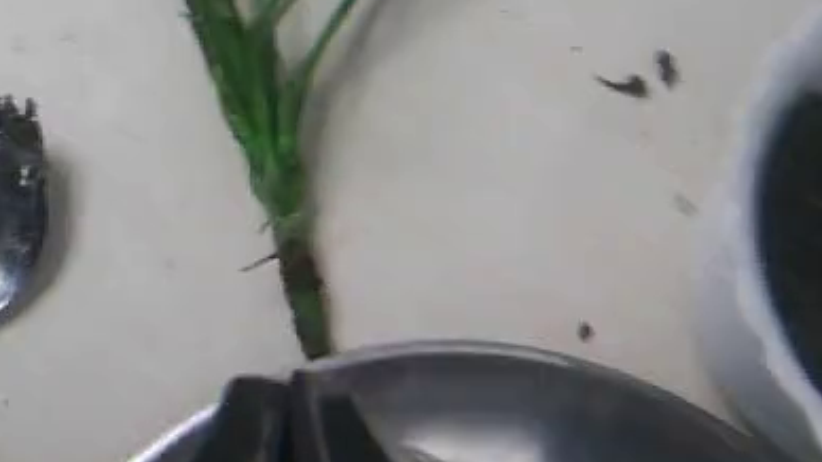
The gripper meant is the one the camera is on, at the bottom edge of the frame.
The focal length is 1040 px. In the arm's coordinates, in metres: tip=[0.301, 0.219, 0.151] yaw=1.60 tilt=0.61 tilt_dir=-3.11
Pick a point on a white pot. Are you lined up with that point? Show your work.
White pot: pixel (774, 323)
Spot straight below the gripper: (276, 442)
Gap right in the picture ~ 0.101 m
Gap up in the picture ~ 0.026 m
Picture right, in the arm's axes = (cos(yaw), sin(yaw)) = (cos(1.60), sin(1.60)) = (-0.029, 1.000)
Picture up, in the arm's axes = (-sin(yaw), cos(yaw)) = (-1.000, -0.029)
Move = gap right * picture right + gap up * picture up = 0.101 * (-0.029, 1.000) + 0.026 * (-1.000, -0.029) = (-0.029, 0.100) m
Goal = tip + move = (0.301, 0.219) + (-0.029, 0.100) = (0.272, 0.319) m
Length of the move = sqrt((-0.029)**2 + 0.100**2) = 0.104 m
Lined up (within 0.02 m)? 0.104 >= 0.02, so no
